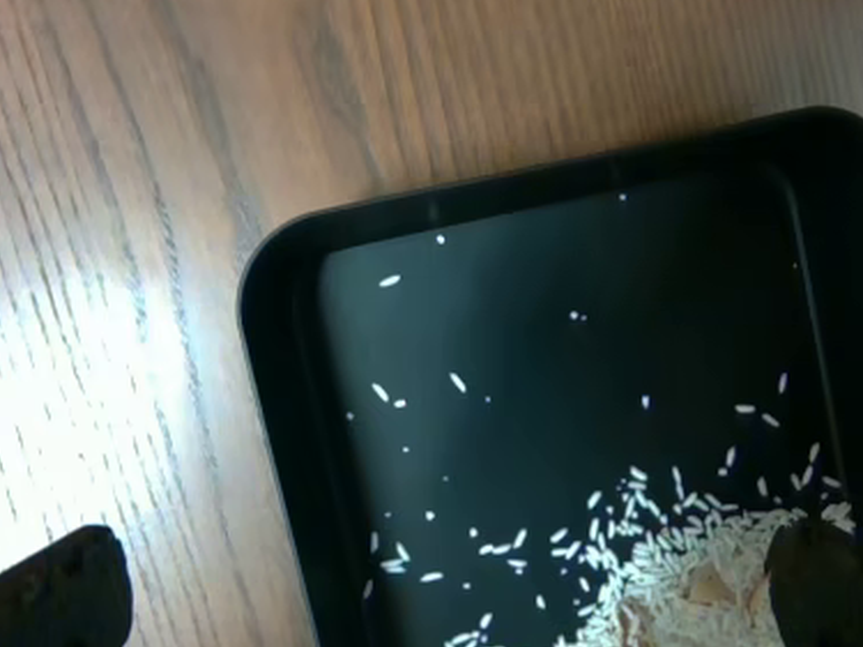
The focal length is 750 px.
Measured sideways from the fingers, the position of the black tray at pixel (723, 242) is 90 mm to the right.
Along the gripper's pointing direction, the black tray lies ahead of the fingertips by 155 mm.
